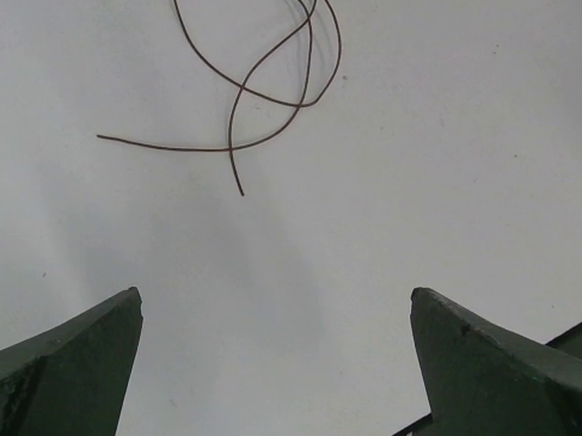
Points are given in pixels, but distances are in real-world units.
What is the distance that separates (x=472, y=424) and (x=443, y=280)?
10.15 inches

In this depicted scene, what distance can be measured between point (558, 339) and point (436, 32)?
0.26 meters

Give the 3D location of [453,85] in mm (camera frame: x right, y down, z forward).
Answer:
(126, -102, 369)

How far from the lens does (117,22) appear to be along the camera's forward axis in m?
0.34

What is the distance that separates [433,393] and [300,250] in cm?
21.5

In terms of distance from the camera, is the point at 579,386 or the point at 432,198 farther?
the point at 432,198

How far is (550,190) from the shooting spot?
1.206 feet

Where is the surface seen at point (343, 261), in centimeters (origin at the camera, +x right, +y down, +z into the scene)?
(3.8, 3.2, 34.1)

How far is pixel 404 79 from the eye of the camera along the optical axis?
36.5 cm

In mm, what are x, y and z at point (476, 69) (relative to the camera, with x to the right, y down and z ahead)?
(145, -115, 373)

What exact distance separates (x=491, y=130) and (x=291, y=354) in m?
0.23

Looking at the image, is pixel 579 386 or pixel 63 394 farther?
pixel 63 394

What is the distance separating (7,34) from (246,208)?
0.21m

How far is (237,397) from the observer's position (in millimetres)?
320

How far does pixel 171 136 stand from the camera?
1.107ft

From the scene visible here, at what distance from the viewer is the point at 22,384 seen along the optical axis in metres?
0.08

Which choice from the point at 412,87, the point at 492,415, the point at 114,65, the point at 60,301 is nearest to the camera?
the point at 492,415

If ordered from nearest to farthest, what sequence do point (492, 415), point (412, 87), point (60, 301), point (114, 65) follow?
1. point (492, 415)
2. point (60, 301)
3. point (114, 65)
4. point (412, 87)

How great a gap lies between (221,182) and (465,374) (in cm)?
25.6

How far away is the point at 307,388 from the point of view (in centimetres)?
32.7

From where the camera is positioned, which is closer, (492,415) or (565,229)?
(492,415)

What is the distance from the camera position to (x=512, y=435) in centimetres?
8.4

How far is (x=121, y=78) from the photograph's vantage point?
0.34 metres
